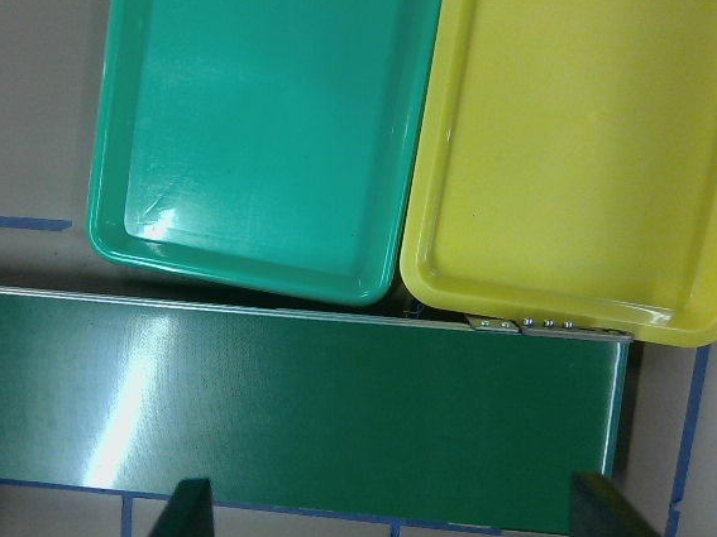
The distance from the camera to point (x=314, y=204) comes out to 486 mm.
The estimated depth of point (x=62, y=101) from the camera is 485 mm.
The distance from the camera to point (x=593, y=133) is 470 mm.
Point (x=354, y=3) sits 464 mm from the camera.
Relative to the camera, point (x=129, y=478) sits at a depth of 450 mm.
The camera sees point (x=447, y=516) at a depth of 441 mm.
